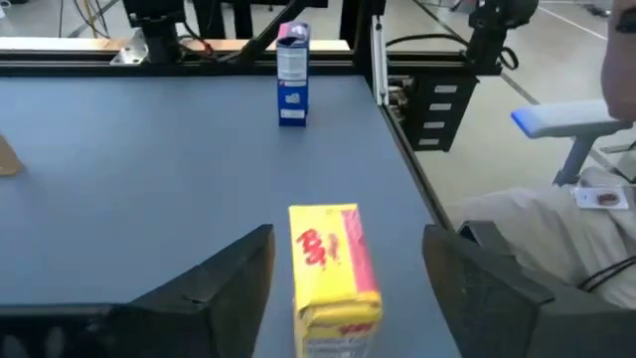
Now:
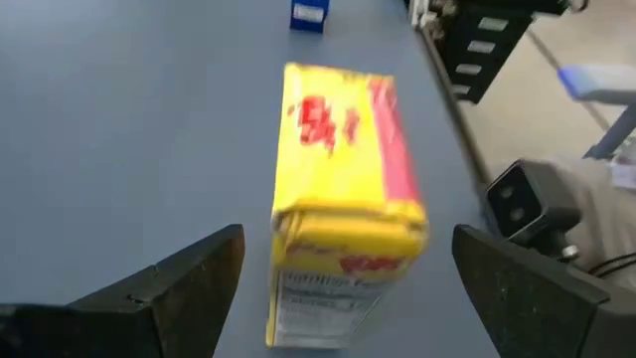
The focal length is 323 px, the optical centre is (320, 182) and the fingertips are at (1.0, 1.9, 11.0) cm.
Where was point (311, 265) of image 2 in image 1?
[323, 334]
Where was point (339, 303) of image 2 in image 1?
[343, 354]
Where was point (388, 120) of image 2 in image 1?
[355, 237]
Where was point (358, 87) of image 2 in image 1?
[335, 216]
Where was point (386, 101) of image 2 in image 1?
[353, 222]
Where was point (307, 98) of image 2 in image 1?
[306, 232]
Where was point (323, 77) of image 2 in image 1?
[314, 213]
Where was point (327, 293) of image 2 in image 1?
[335, 349]
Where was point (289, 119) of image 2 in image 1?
[297, 246]
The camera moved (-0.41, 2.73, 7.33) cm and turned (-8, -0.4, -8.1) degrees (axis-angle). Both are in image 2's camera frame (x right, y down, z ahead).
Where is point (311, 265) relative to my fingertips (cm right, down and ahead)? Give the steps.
Same point in image 1: (323, 334)
Lens distortion: small, but the point shifts too little to triangulate reliably
Depth by eye ≈ 8.8 cm
Right of the camera = (x - centre x) × depth / focal length = (311 - 320) × 8.8 / 323 = -0.2 cm
Down from the camera = (y - centre y) × depth / focal length = (265 - 182) × 8.8 / 323 = 2.3 cm
From the fingertips = (right, down, depth) - fingertips = (-0.2, 2.3, 8.8) - (1.0, 1.9, 11.0) = (-1.2, 0.4, -2.2) cm
Is that point where the fingertips would close? yes
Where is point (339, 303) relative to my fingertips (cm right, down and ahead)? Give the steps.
Same point in image 1: (343, 354)
Lens distortion: small
With the camera's turn undone = (343, 354) rotated by (8, 0.4, 8.1) degrees = (324, 301)
Disparity in x = 324 - 339 = -15 px
Pixels from centre = 324 - 320 = 4 px
Depth = (focal length × move right - pixels from centre × move ahead) / disparity = (323 × (-0.41) - 4 × 7.33) / (-15) = (-132.43 - 29.32) / (-15) = -161.75 / (-15) = 10.8 cm
Right of the camera = (x - centre x) × depth / focal length = (339 - 320) × 10.8 / 323 = 0.6 cm
Down from the camera = (y - centre y) × depth / focal length = (303 - 182) × 10.8 / 323 = 4.0 cm
From the fingertips = (right, down, depth) - fingertips = (0.6, 4.0, 10.8) - (1.0, 1.9, 11.0) = (-0.4, 2.1, -0.2) cm
Is that point where the fingertips would close? no
